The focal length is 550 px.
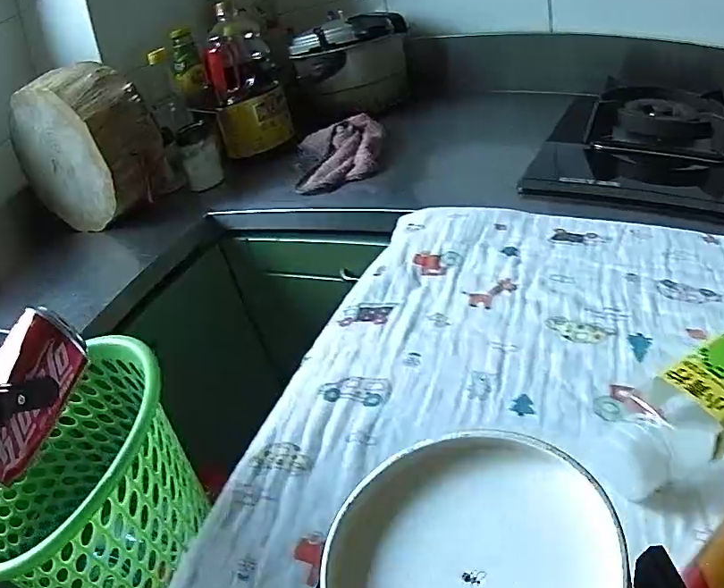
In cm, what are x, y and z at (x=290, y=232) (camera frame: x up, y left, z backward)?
(8.5, 9.8, -74.6)

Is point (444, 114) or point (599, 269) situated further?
point (444, 114)

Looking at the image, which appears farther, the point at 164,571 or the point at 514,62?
the point at 514,62

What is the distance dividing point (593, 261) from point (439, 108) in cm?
60.4

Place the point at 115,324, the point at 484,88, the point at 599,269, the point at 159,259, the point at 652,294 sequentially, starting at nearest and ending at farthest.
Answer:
the point at 652,294, the point at 599,269, the point at 115,324, the point at 159,259, the point at 484,88

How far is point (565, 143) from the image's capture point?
711mm

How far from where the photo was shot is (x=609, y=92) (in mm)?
724

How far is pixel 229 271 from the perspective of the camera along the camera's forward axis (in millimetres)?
845

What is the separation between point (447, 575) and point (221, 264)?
2.583 feet

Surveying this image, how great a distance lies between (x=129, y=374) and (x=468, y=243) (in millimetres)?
356

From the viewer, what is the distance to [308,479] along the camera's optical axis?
327 millimetres

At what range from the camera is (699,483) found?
247mm

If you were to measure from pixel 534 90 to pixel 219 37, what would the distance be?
1.872 feet

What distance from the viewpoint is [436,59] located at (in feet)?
3.355

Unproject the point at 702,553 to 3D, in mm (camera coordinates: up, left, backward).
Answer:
(-106, -142, -180)

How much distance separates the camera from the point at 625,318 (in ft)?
1.230

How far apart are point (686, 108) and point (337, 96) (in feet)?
1.859

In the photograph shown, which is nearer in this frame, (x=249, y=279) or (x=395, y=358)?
(x=395, y=358)

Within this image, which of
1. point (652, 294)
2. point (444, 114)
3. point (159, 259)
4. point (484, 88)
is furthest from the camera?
point (484, 88)

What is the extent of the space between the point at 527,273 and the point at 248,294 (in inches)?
20.54

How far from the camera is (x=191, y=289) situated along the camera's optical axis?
783 mm

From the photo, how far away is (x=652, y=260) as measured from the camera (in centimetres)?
43.0

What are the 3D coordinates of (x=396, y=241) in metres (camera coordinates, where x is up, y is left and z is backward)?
(0.051, -0.032, -0.538)
